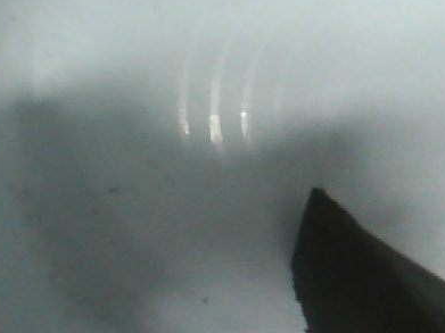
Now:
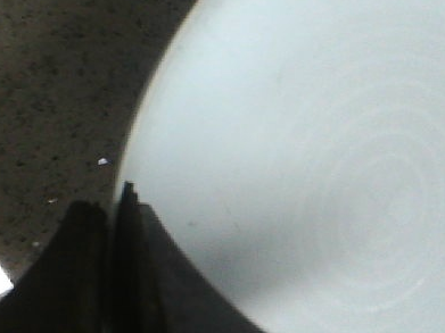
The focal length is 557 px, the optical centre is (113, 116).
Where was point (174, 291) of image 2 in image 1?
on the gripper
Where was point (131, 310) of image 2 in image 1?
on the gripper
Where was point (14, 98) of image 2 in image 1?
out of view
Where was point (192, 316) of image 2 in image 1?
on the gripper
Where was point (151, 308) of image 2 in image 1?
on the gripper
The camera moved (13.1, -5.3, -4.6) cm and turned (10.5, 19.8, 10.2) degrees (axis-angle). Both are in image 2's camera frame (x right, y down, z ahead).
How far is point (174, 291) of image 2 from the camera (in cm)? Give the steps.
Match in image 1: it moves with the camera, so can't triangulate
Depth ~ 8.2 cm
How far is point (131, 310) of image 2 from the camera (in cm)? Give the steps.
Match in image 1: it moves with the camera, so can't triangulate
Depth ~ 8.9 cm
